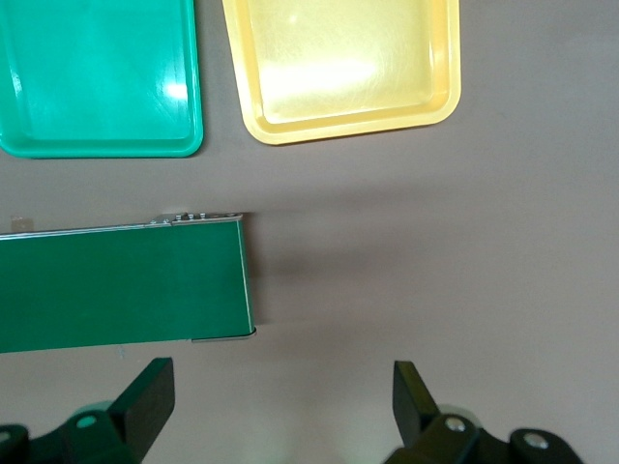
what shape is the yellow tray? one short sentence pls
It's a rectangle with rounded corners.
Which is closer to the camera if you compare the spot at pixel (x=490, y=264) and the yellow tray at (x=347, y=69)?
The yellow tray at (x=347, y=69).
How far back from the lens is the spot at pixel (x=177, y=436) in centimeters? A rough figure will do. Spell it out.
Sixty centimetres.
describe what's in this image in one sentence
Two trays, one green and one yellow, and a long green box-like object sit on a grey surface, with black gripper fingers at the bottom edge.
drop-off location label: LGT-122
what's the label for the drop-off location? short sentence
The drop-off location label is LGT-122.
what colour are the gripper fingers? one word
Black
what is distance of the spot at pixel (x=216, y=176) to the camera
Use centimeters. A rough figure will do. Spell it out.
Forty-nine centimetres.
